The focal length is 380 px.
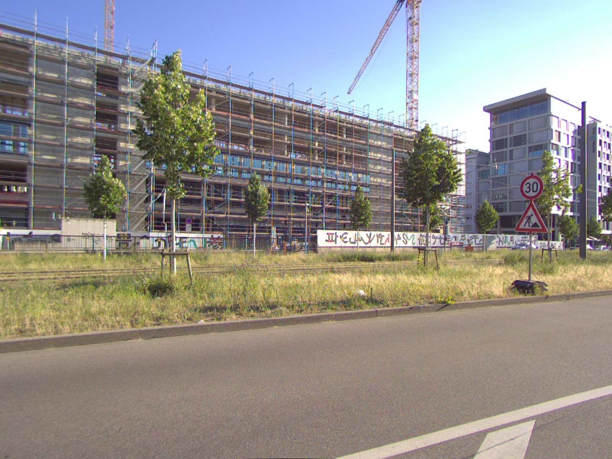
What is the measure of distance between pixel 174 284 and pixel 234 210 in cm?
4081

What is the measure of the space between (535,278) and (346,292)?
6645mm

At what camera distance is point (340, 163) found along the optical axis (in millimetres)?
57073

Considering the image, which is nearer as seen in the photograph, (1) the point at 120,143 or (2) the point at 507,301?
(2) the point at 507,301

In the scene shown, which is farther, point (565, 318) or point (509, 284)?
point (509, 284)

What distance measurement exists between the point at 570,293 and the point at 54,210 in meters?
42.4

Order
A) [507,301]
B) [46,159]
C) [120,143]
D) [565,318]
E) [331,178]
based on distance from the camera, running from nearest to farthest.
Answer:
[565,318]
[507,301]
[46,159]
[120,143]
[331,178]

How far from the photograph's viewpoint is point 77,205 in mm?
36837

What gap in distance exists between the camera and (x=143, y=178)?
42.2 m

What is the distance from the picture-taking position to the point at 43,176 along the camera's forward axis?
36594 millimetres

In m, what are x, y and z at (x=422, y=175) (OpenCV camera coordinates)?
(4.57, -2.05, 15.06)

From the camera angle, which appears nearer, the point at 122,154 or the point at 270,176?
the point at 122,154

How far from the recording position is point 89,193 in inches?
835

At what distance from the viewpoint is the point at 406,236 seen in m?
57.3

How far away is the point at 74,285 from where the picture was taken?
9557 mm

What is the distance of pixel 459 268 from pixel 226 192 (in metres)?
38.1

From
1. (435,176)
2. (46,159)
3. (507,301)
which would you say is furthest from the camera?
(46,159)

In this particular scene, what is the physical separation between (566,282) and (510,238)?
65.3 metres

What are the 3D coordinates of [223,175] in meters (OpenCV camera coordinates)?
(-10.47, -6.59, 47.63)

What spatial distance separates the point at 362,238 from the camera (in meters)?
52.4

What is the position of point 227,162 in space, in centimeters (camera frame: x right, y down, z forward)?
(-975, -796, 4613)

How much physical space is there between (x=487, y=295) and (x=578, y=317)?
1609mm

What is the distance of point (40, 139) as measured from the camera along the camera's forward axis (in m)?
35.3
